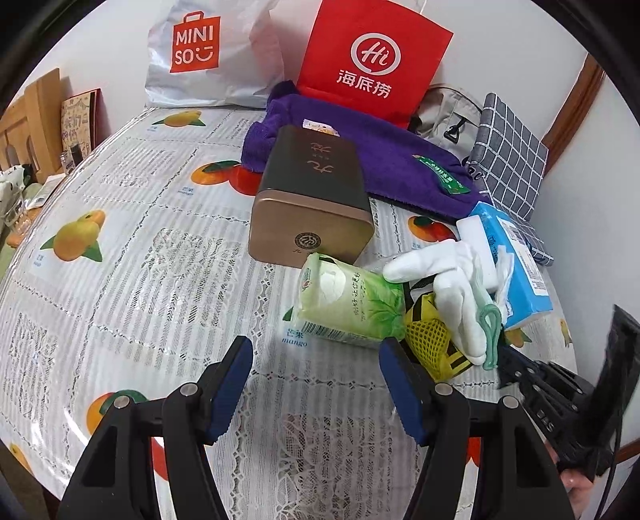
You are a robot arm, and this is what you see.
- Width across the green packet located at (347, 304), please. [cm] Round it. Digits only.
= 5
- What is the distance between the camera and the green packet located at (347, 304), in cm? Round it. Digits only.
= 15
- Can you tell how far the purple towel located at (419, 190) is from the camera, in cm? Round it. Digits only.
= 26
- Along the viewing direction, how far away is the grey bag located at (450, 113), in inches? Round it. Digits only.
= 14
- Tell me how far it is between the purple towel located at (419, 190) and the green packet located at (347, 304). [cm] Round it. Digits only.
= 19
